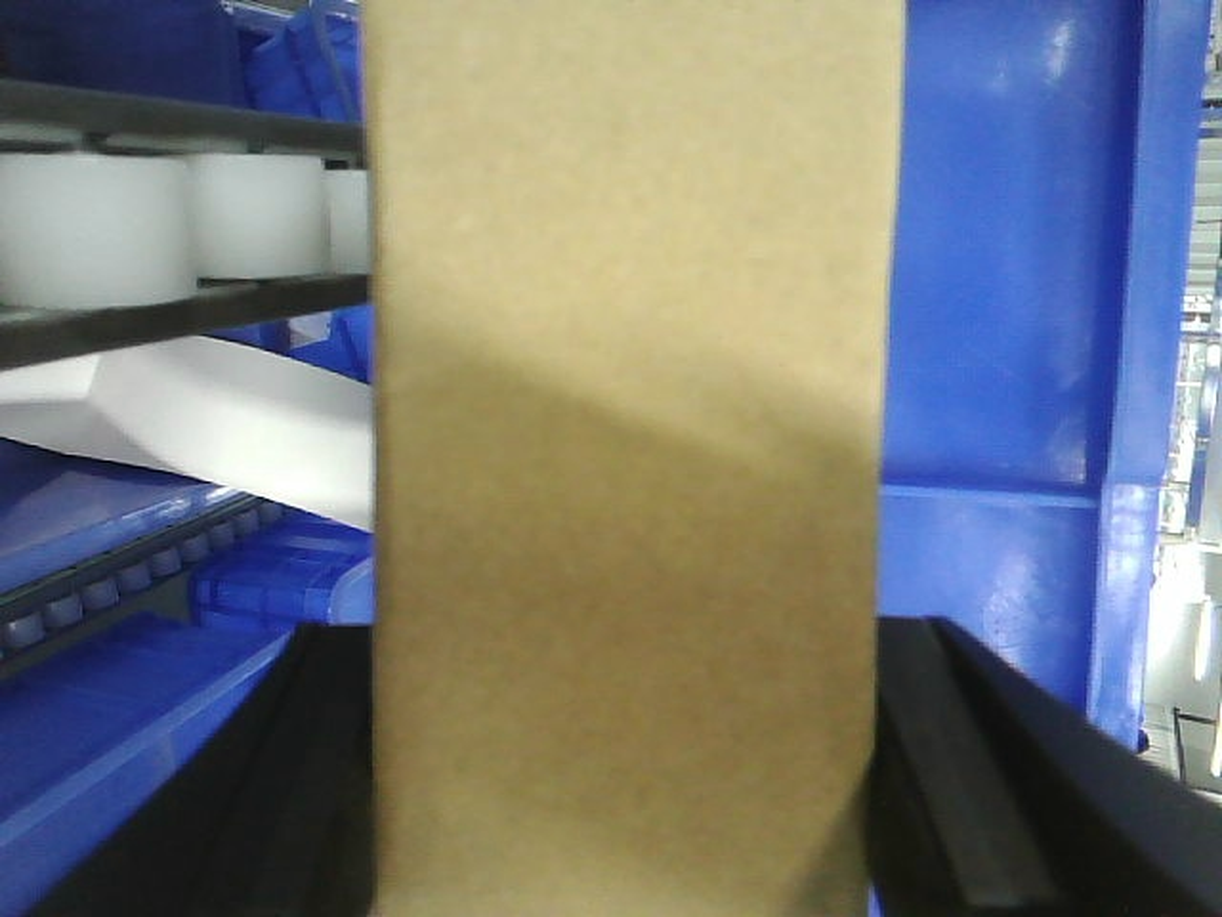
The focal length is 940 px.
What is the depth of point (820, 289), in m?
0.085
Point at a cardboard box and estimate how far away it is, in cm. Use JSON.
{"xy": [631, 480], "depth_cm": 8.8}
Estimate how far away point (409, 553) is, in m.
0.088
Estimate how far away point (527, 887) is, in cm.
8.9
